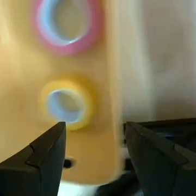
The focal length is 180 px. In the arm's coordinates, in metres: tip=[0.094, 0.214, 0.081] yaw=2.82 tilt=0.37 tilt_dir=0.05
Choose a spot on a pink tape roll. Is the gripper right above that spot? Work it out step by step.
Pink tape roll: pixel (67, 21)
Spot straight below the gripper: (121, 76)
Gap right in the image ≈ -0.057 m
Gap up in the image ≈ 0.052 m
Image right, in the arm's axes = (cos(yaw), sin(yaw)) = (cos(2.82), sin(2.82)) = (-0.949, 0.316)
Image up, in the arm's axes = (-sin(yaw), cos(yaw)) = (-0.316, -0.949)
Move = gap right × image right + gap up × image up = -0.057 × (-0.949, 0.316) + 0.052 × (-0.316, -0.949) = (0.038, -0.067) m
Target = tip + move = (0.094, 0.214) + (0.038, -0.067) = (0.132, 0.147) m
Distance to move = √(0.038² + (-0.067)²) = 0.077 m
Lined up (within 0.02 m)? 0.077 ≥ 0.02, so no
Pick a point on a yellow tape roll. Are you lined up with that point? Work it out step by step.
Yellow tape roll: pixel (66, 104)
Spot straight below the gripper: (121, 76)
Gap right in the image ≈ -0.059 m
Gap up in the image ≈ -0.039 m
Image right, in the arm's axes = (cos(yaw), sin(yaw)) = (cos(2.82), sin(2.82)) = (-0.949, 0.316)
Image up, in the arm's axes = (-sin(yaw), cos(yaw)) = (-0.316, -0.949)
Move = gap right × image right + gap up × image up = -0.059 × (-0.949, 0.316) + (-0.039) × (-0.316, -0.949) = (0.068, 0.018) m
Target = tip + move = (0.094, 0.214) + (0.068, 0.018) = (0.162, 0.232) m
Distance to move = √(0.068² + 0.018²) = 0.070 m
Lined up (within 0.02 m)? 0.070 ≥ 0.02, so no
